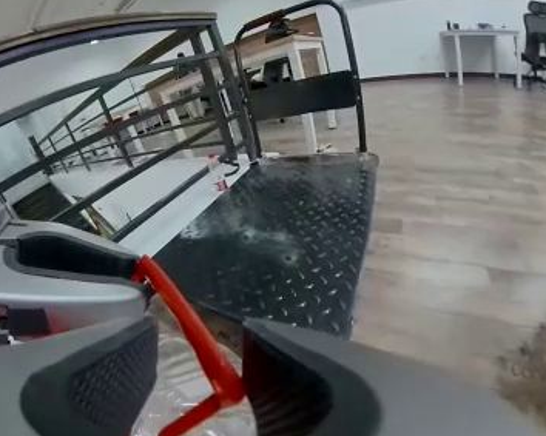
Input: Report the depth value at the spot at 363,48.
A) 17.6ft
B) 26.0ft
C) 12.0ft
Output: C) 12.0ft
Input: How far does the camera sit from the spot at 381,271?
A) 2.4ft
B) 0.8ft
C) 1.4ft
D) 4.1ft
Output: A) 2.4ft
Input: Compute the depth of the spot at 293,57 in camera coordinates.
A) 3.9ft
B) 2.5ft
Output: A) 3.9ft
Input: Which object lies further away from the lens, the spot at 56,62 or the spot at 125,234?
A) the spot at 125,234
B) the spot at 56,62
Output: B) the spot at 56,62
Input: Find the depth of the spot at 394,133.
A) 5.5ft
B) 9.9ft
C) 17.7ft
Output: A) 5.5ft
Input: the camera and the spot at 239,5 less than 6ft apart?
A) Yes
B) No
Output: B) No
